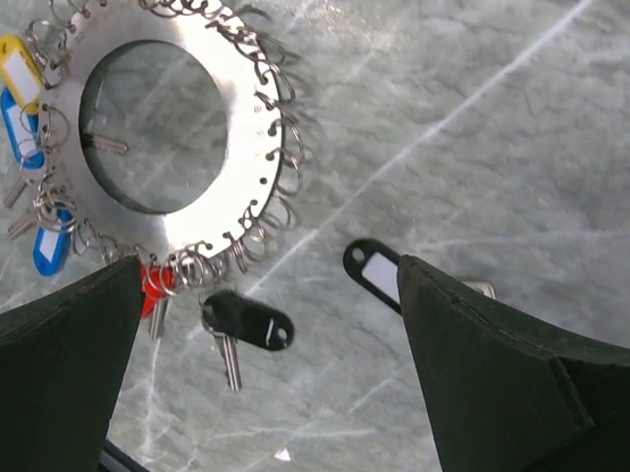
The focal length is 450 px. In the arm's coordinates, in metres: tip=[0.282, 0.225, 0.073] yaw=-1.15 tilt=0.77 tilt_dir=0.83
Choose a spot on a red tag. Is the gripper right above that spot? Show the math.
Red tag: at (160, 276)
Going straight down, the gripper lands at: (323, 227)
Offset right in the picture ≈ -0.089 m
Offset up in the picture ≈ -0.032 m
Picture right, in the arm's axes = (cos(yaw), sin(yaw)) = (cos(-1.15), sin(-1.15)) = (0.408, -0.913)
Picture up, in the arm's axes = (-sin(yaw), cos(yaw)) = (0.913, 0.408)
Move = offset right * picture right + offset up * picture up = -0.089 * (0.408, -0.913) + (-0.032) * (0.913, 0.408) = (-0.066, 0.068) m
Target = tip + move = (0.282, 0.225) + (-0.066, 0.068) = (0.216, 0.293) m
Length of the move = sqrt((-0.066)^2 + 0.068^2) = 0.095 m
Lined up (within 0.02 m)? 0.095 >= 0.02, so no
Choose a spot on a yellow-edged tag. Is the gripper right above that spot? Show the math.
Yellow-edged tag: at (15, 62)
Going straight down, the gripper lands at: (323, 227)
Offset right in the picture ≈ -0.176 m
Offset up in the picture ≈ 0.082 m
Picture right, in the arm's axes = (cos(yaw), sin(yaw)) = (cos(-1.15), sin(-1.15)) = (0.408, -0.913)
Picture up, in the arm's axes = (-sin(yaw), cos(yaw)) = (0.913, 0.408)
Move = offset right * picture right + offset up * picture up = -0.176 * (0.408, -0.913) + 0.082 * (0.913, 0.408) = (0.003, 0.194) m
Target = tip + move = (0.282, 0.225) + (0.003, 0.194) = (0.285, 0.419) m
Length of the move = sqrt(0.003^2 + 0.194^2) = 0.194 m
Lined up (within 0.02 m)? 0.194 >= 0.02, so no
